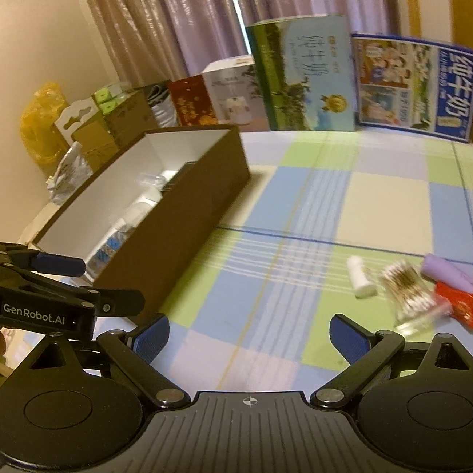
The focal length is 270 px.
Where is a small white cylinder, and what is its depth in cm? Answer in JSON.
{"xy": [360, 282], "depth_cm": 29.3}
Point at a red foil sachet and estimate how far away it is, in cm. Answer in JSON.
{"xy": [460, 306], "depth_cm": 23.4}
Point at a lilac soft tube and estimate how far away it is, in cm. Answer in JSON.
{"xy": [449, 275], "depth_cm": 26.6}
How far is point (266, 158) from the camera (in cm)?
54.0
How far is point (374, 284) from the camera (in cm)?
29.2
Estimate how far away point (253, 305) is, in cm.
33.7
